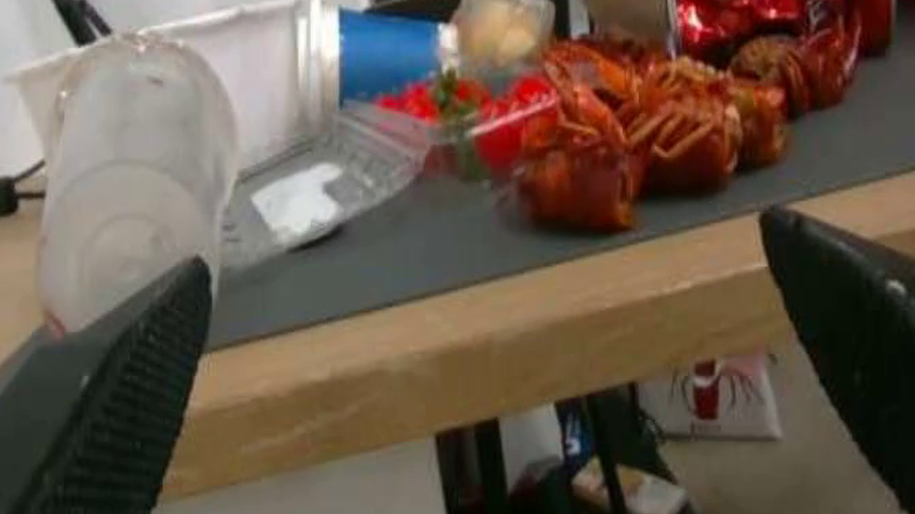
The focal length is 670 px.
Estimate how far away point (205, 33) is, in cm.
44.4
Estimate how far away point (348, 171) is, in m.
0.374
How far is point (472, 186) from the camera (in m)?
0.324
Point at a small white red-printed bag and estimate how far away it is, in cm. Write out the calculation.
Pixel: (724, 399)
Edge pixels: (648, 413), (772, 395)
Size in pixels = √((772 - 648)² + (413 - 395)²) = 125 px
True size ≈ 25.1 cm
Distance from the camera = focal length × true size / size in pixels = 670 × 25.1 / 125 = 134.5 cm
